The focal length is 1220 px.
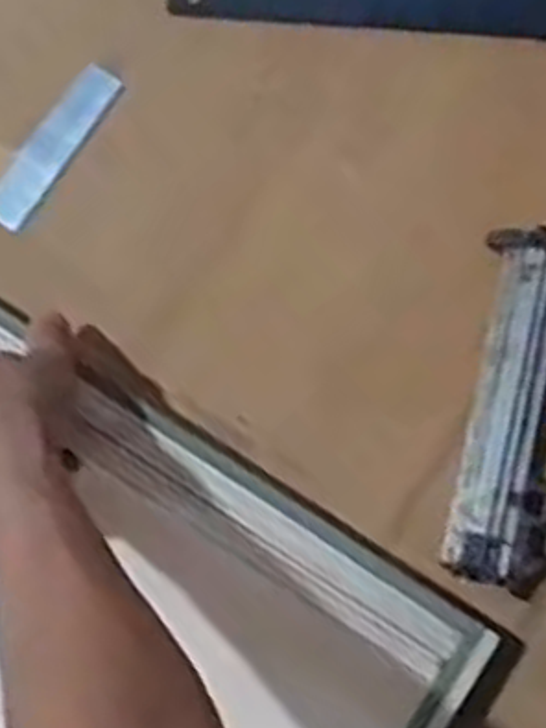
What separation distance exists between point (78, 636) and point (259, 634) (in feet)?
0.855

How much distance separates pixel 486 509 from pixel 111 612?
0.890 ft

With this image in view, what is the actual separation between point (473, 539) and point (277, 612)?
12.4 centimetres

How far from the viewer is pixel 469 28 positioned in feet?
2.539

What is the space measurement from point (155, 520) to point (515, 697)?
238 millimetres

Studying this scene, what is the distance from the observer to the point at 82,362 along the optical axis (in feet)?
2.268

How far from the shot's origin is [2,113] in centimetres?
79.2

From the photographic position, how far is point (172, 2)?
2.601ft

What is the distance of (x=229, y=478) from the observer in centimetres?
68.7

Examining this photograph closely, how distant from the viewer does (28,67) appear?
79.7 centimetres

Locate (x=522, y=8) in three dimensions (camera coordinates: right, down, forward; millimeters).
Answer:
(156, -222, 764)

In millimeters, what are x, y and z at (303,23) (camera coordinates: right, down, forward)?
(20, -214, 779)

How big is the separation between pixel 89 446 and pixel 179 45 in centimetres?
26.6

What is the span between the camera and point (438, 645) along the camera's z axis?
0.654 meters

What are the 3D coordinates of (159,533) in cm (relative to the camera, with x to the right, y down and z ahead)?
(-6.4, 9.7, 70.0)

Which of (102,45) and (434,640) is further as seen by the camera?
(102,45)

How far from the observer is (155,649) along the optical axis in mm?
476

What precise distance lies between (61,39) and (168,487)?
0.305 m

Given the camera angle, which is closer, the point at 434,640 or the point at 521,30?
the point at 434,640

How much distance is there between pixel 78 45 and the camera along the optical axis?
79.5cm
